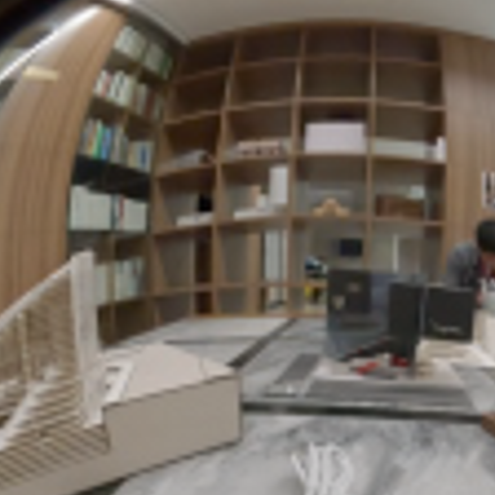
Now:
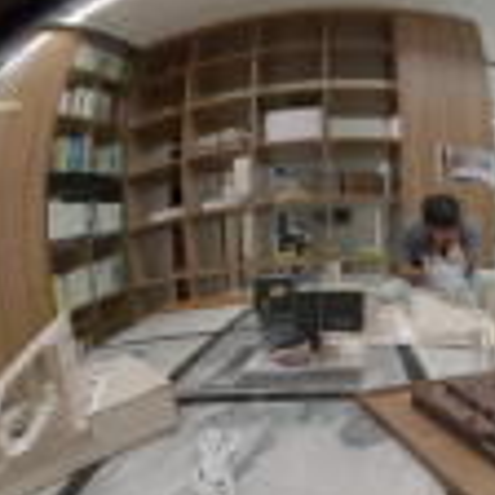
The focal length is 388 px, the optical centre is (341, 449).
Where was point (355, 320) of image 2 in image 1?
[464, 327]
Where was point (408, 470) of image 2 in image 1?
out of view
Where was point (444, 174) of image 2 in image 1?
[487, 202]
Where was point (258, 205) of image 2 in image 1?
[293, 218]
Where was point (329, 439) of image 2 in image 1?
[476, 474]
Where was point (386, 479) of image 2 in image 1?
out of view
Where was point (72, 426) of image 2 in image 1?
[79, 419]
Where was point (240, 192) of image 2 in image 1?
[276, 202]
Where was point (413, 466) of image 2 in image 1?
out of view
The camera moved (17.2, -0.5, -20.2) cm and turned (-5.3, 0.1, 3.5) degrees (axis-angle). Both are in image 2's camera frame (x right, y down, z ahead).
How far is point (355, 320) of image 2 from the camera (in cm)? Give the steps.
Match in image 1: (464, 327)
Lens distortion: too large to triangulate
Depth: about 83.2 cm
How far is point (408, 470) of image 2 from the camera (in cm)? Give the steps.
Match in image 1: out of view, so can't triangulate
Depth: about 54.6 cm
